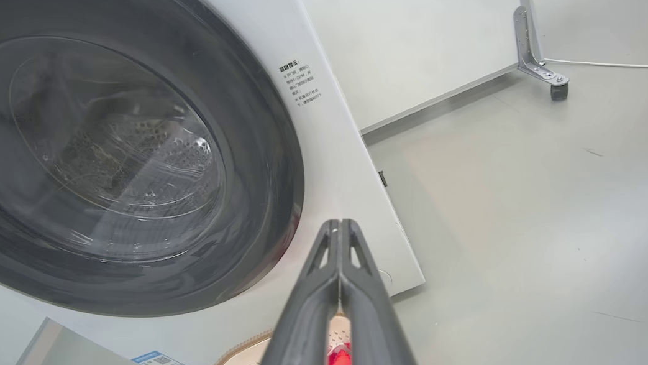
Input: is the spot at pixel [146, 315] closer than 28 centimetres to the camera
a) No b) Yes
Output: a
Input: How much farther from the camera is the spot at pixel [50, 217] than the spot at pixel [209, 123]?
a) 7 centimetres b) 22 centimetres c) 4 centimetres d) 13 centimetres
Output: a
Input: If you measured from the camera, would the spot at pixel [287, 205] or the spot at pixel [489, 217] be closer?
a) the spot at pixel [489, 217] b) the spot at pixel [287, 205]
Output: b
Input: quick q: the spot at pixel [219, 341] farther from cam than the spot at pixel [21, 313]?
a) No b) Yes
Output: a
Input: Please give distance of the spot at pixel [21, 313] from the spot at pixel [50, 217].
a) 35 centimetres b) 56 centimetres c) 90 centimetres d) 144 centimetres
Output: c
Input: How far do you reckon the spot at pixel [287, 205] is from the spot at pixel [209, 123]?
a) 114 centimetres b) 27 centimetres c) 56 centimetres d) 13 centimetres
Output: d
